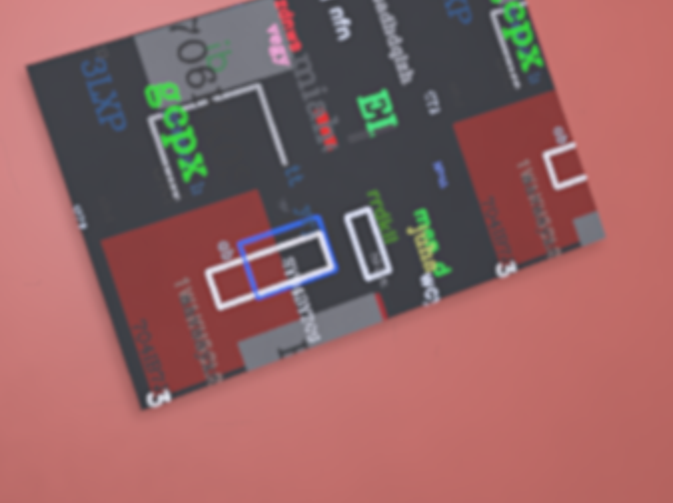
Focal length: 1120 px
**Question:** How far away from the viewer does the book @ (314, 162) sit?
a) 0.41m
b) 0.20m
**Answer:** a) 0.41m

**Question:** How far from the camera would you say pixel (532, 122) is?
a) 0.90m
b) 0.43m
**Answer:** b) 0.43m

**Question:** Roughly how far is pixel (454, 354) from the book @ (314, 162) in the actual scene?
a) 0.09m
b) 0.04m
c) 0.14m
d) 0.06m
**Answer:** a) 0.09m

**Question:** In the actual world, pixel (532, 122) is how far from pixel (572, 314)?
a) 0.08m
b) 0.04m
**Answer:** a) 0.08m

**Question:** how far away is pixel (160, 460) from pixel (410, 258)
a) 0.99m
b) 0.12m
c) 0.24m
d) 0.48m
**Answer:** b) 0.12m

